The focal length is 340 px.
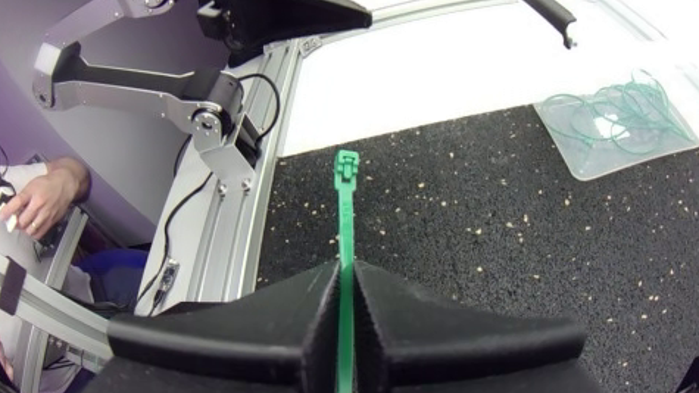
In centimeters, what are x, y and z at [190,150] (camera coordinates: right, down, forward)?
(-31.0, -8.6, 59.7)

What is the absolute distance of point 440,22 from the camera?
591mm

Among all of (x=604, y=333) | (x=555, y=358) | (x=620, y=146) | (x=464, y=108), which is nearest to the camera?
(x=555, y=358)

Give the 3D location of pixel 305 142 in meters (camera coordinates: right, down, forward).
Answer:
(-0.065, -0.080, 0.488)

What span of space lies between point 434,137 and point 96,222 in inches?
63.11

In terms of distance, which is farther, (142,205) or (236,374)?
(142,205)

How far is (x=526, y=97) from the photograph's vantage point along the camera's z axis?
397mm

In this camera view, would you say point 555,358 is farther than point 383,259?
No

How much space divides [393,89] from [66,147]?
1.219 meters

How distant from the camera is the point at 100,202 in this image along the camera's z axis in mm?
1204

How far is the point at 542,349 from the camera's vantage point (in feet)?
0.123

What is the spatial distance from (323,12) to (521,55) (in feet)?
1.409

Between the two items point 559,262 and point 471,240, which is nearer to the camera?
point 559,262

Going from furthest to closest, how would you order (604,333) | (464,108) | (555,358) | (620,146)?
(464,108) → (620,146) → (604,333) → (555,358)

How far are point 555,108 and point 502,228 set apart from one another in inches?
7.33

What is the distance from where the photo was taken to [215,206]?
0.415m

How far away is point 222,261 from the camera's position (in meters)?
0.360

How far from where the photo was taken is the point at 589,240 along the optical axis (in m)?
0.257

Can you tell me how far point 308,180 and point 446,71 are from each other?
28.0cm

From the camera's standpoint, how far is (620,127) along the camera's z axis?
0.294m

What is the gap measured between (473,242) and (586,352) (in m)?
0.154

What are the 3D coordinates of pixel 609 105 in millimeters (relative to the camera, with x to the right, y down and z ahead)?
(332, -111, 319)

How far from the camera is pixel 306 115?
1.732 ft
